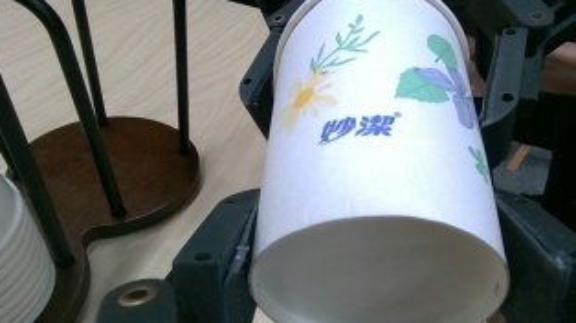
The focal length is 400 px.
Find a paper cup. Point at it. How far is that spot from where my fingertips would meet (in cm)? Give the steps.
Where the fingertips would meet: at (368, 219), depth ≈ 11.4 cm
Paper cup: at (378, 272), depth ≈ 7.1 cm
Forward = object depth - fingertip depth = 7.1 - 11.4 = -4.3 cm
Right of the fingertips ≈ -0.2 cm
Down from the fingertips ≈ 0.7 cm
Straight-line distance = √(forward² + right² + down²) = √((-4.3)² + (-0.2)² + 0.7²) = 4.4 cm
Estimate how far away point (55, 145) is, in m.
0.252
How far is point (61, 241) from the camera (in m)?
0.182
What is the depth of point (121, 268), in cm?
20.9
